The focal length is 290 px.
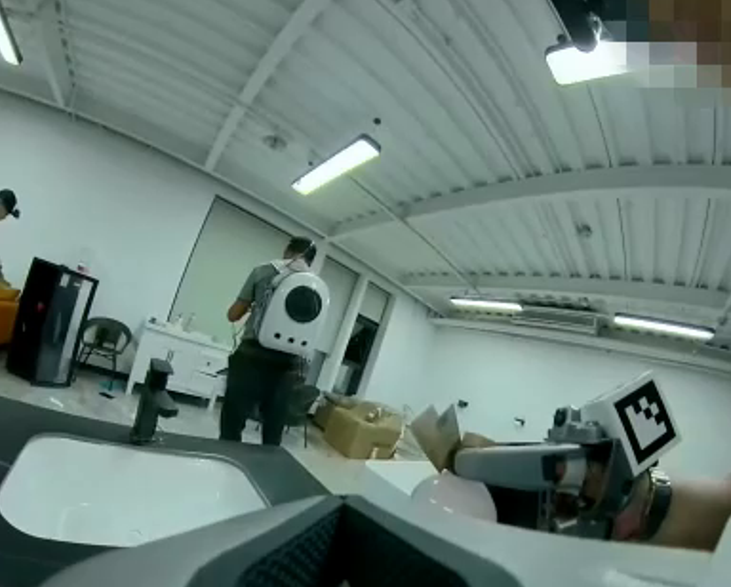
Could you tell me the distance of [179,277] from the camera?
10.088 ft

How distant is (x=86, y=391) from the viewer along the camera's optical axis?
69.89 inches

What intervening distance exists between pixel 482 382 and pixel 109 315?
5.26 m

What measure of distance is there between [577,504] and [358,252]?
4350 millimetres

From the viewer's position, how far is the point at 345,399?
3659mm

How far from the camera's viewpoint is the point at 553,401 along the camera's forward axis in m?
3.64

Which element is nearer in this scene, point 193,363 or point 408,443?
point 193,363

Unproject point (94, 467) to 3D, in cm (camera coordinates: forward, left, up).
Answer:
(31.2, 47.4, -28.2)

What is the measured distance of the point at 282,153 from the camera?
2837 mm

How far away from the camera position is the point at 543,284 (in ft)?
10.90

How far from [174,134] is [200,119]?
60.8 centimetres

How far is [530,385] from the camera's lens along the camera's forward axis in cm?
393.0

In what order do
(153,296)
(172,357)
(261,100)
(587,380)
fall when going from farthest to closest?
1. (587,380)
2. (153,296)
3. (172,357)
4. (261,100)

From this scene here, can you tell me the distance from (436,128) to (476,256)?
76.23 inches

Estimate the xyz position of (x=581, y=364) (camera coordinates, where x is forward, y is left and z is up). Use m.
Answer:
(3.611, -3.155, -0.894)

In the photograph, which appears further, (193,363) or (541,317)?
(541,317)

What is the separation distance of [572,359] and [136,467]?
4863 mm

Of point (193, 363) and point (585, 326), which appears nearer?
point (193, 363)

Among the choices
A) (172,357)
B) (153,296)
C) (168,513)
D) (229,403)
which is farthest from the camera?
(153,296)

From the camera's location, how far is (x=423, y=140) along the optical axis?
2.22 m

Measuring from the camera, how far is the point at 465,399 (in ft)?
14.57

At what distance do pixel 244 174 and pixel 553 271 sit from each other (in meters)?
3.86

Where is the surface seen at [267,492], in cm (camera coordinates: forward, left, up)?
(47.4, 19.8, -40.3)
